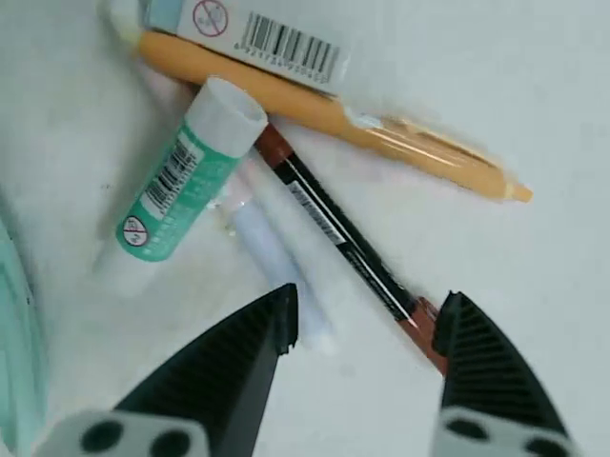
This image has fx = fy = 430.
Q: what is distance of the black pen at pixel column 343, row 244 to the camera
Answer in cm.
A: 17.4 cm
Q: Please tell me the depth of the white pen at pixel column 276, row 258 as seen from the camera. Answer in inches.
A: 6.9 in
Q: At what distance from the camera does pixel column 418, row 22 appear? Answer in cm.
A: 15.3 cm
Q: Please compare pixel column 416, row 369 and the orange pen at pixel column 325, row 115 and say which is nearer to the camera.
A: The orange pen at pixel column 325, row 115
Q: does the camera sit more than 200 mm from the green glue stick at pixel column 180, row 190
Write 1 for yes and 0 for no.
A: 0
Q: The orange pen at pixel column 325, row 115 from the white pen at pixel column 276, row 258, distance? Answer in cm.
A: 6.0 cm
